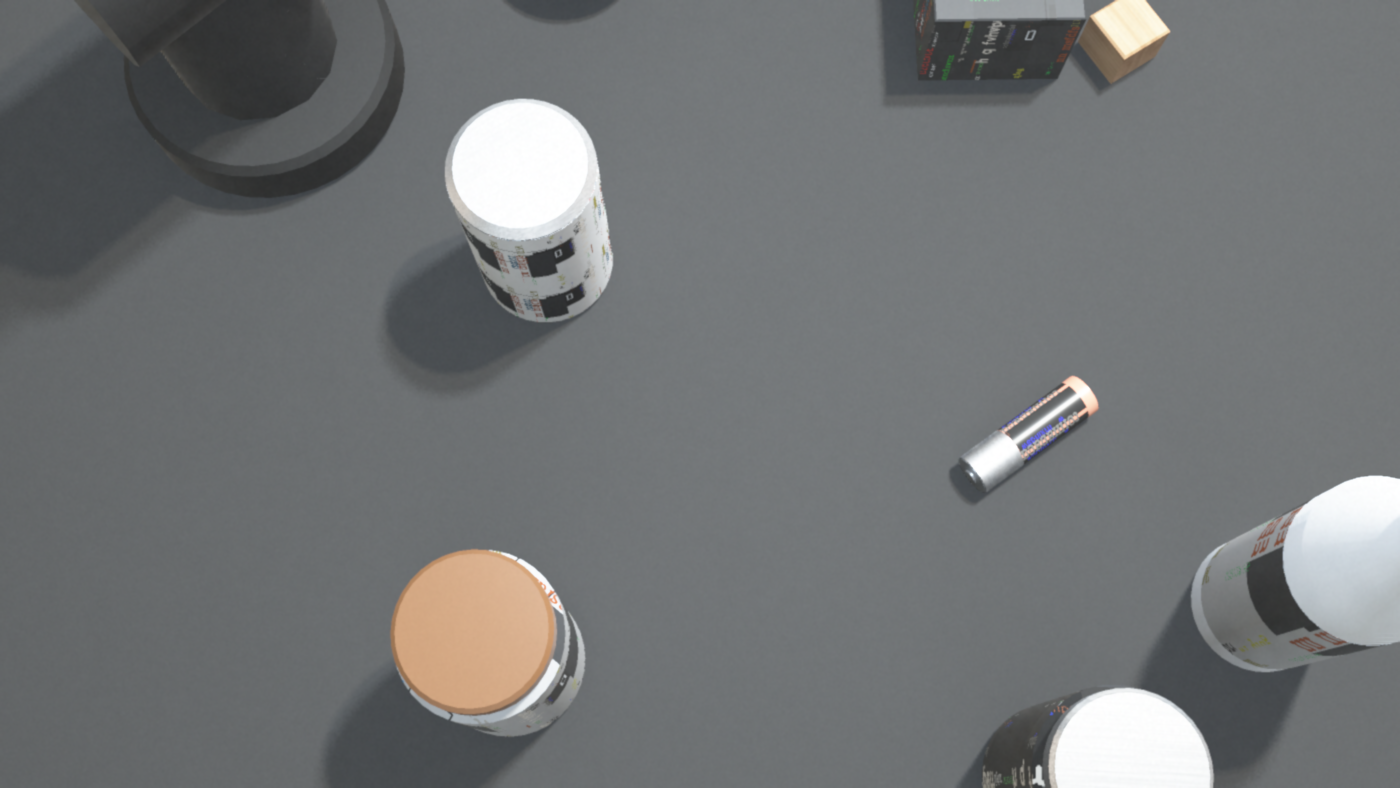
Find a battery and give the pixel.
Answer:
(1028, 434)

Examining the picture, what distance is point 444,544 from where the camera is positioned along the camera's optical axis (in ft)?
2.405

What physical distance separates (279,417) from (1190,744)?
447 mm

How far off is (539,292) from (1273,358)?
36.5 centimetres

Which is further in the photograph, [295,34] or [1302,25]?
[1302,25]

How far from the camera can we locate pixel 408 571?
73.0 centimetres

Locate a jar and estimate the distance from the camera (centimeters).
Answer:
(487, 643), 59.0 centimeters

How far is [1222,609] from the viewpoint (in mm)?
684

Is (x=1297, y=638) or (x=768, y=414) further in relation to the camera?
(x=768, y=414)

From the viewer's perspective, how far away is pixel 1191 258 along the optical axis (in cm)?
77.1

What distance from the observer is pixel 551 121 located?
659 mm

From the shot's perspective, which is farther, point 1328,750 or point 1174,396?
point 1174,396

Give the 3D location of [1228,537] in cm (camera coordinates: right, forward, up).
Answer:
(25.5, 73.3, -6.9)

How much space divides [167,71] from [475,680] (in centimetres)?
37.0

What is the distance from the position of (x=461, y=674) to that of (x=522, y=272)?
19.2 cm

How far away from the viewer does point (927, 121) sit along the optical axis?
791 mm

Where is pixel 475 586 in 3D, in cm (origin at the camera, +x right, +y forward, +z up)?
(-8.8, 59.6, -7.6)

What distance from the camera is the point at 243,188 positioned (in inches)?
30.15

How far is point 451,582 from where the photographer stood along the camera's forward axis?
597 mm
